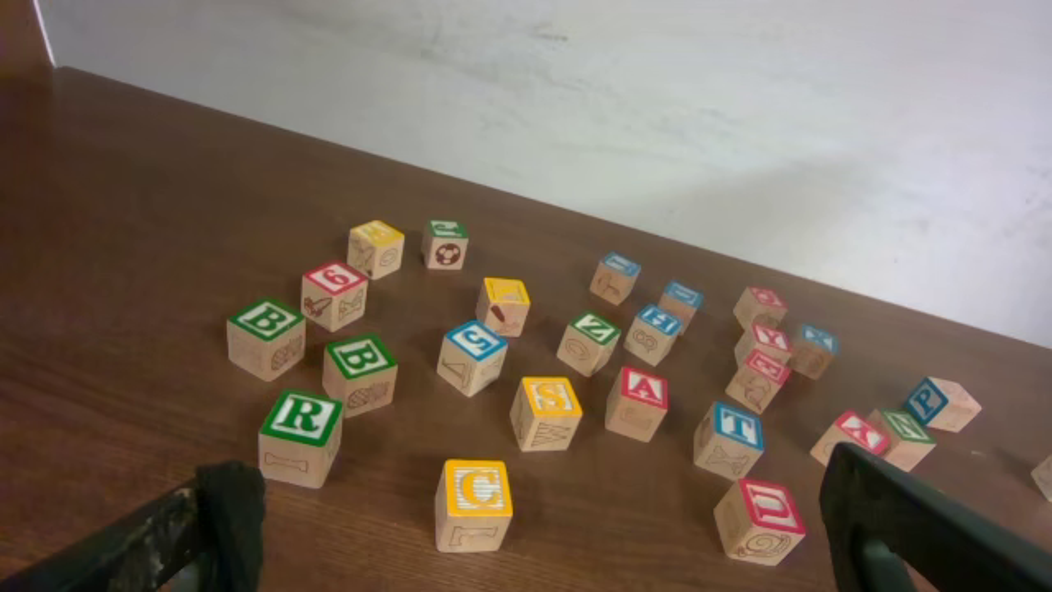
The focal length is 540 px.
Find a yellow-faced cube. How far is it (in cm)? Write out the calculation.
Position in the image: (472, 495)
Edge pixels: (474, 461), (474, 551)
Apparent size = 551 - 461 = 90 px
Actual size: about 4.1 cm
Depth = focal length * actual size / apparent size = 540 * 4.1 / 90 = 24.6 cm
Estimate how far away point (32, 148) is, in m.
0.433
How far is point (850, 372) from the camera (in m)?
0.480
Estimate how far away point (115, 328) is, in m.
0.304
